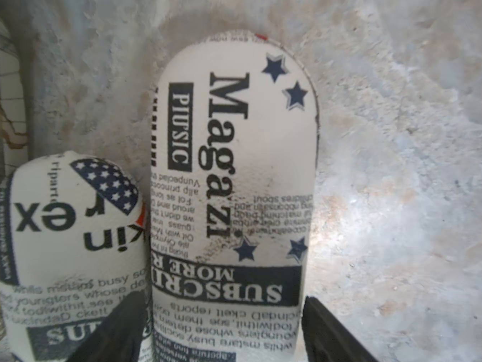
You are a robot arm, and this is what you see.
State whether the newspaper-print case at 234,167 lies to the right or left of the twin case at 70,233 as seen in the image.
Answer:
right
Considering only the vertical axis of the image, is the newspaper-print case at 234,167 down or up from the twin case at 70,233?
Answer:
up
